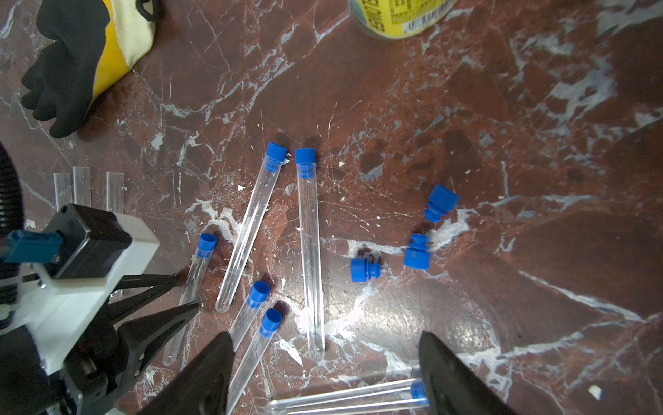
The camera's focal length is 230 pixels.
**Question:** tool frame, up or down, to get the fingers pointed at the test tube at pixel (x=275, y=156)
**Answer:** To aim directly at the test tube at pixel (x=275, y=156), the end effector must shift, in its own frame, up.

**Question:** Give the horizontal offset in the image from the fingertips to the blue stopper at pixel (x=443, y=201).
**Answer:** 7.2 centimeters right or so.

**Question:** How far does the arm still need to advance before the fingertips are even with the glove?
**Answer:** 22.7 centimeters or so.

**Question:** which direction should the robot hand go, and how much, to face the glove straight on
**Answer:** 23.1 centimeters left and 13.3 centimeters up in the end effector's frame.

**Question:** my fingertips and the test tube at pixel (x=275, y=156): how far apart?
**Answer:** Distance is 13.1 centimeters.

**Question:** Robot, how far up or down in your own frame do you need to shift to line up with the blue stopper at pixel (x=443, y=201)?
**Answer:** Just 2.8 centimeters up.

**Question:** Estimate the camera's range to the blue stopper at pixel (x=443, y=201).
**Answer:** 14.3 centimeters.

